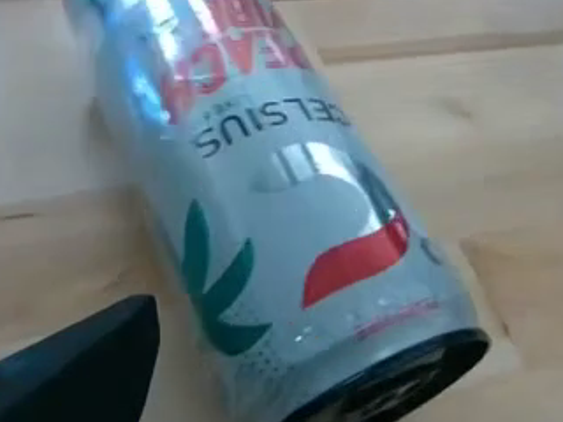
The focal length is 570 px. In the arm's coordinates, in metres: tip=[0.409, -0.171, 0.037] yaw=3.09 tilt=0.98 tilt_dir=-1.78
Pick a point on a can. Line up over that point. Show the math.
Can: pixel (340, 333)
Where the gripper would land: (372, 321)
Gap right in the image ~ -0.008 m
Gap up in the image ~ -0.004 m
Image right, in the arm's axes = (cos(yaw), sin(yaw)) = (cos(3.09), sin(3.09)) = (-0.999, 0.052)
Image up, in the arm's axes = (-sin(yaw), cos(yaw)) = (-0.052, -0.999)
Move = gap right * image right + gap up * image up = -0.008 * (-0.999, 0.052) + (-0.004) * (-0.052, -0.999) = (0.008, 0.004) m
Target = tip + move = (0.409, -0.171) + (0.008, 0.004) = (0.417, -0.167) m
Length of the move = sqrt(0.008**2 + 0.004**2) = 0.009 m
Lined up to begin with (within 0.02 m)? 0.009 < 0.02, so yes
